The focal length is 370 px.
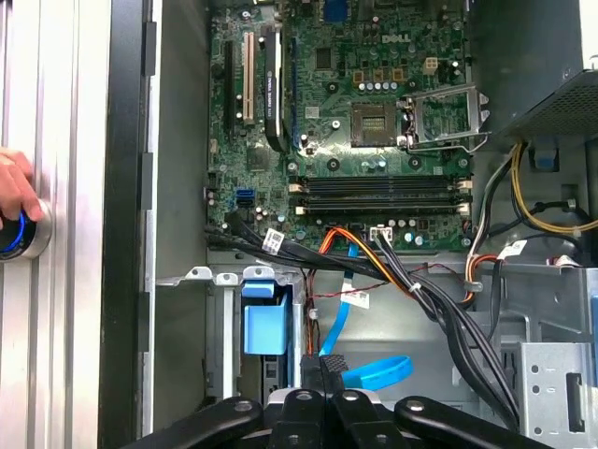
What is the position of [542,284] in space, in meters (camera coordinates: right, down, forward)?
(0.150, 0.034, 0.224)

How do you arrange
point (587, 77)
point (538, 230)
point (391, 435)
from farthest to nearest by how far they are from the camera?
1. point (538, 230)
2. point (587, 77)
3. point (391, 435)

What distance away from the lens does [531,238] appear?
315 millimetres

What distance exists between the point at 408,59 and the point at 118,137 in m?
0.274

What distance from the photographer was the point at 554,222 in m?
0.334

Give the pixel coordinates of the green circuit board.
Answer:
(374, 123)

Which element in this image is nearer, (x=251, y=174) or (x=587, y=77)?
(x=587, y=77)

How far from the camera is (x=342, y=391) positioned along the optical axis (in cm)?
12.2

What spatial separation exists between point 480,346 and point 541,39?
203 millimetres

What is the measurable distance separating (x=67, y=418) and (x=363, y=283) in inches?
12.97

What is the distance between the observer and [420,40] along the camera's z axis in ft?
1.141

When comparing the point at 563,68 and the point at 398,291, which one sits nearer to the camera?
the point at 563,68

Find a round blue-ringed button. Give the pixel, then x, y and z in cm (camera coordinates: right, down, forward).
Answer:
(23, 235), at (-27.0, 0.6, 36.3)

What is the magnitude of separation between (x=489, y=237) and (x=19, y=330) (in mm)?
478

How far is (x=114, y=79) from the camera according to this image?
20.2cm

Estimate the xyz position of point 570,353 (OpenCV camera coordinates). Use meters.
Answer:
(0.137, 0.062, 0.184)

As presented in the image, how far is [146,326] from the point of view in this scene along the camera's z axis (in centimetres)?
19.8

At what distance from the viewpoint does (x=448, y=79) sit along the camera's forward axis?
0.341 meters

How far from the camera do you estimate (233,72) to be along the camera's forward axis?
0.357 m
